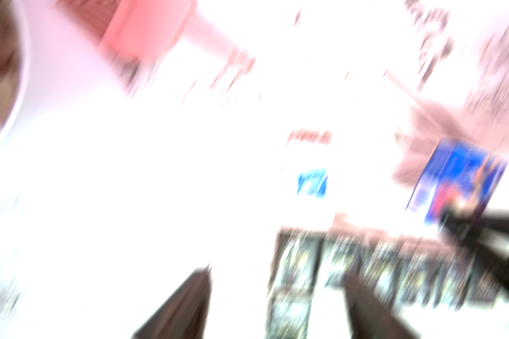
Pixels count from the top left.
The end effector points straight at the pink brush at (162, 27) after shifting 4.5 inches left and 4.4 inches up.
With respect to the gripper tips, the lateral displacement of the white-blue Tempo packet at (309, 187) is 1.2 inches right.
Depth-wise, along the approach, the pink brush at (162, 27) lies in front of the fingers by 6.7 inches.
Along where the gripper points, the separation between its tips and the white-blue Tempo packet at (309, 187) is 4.3 inches.
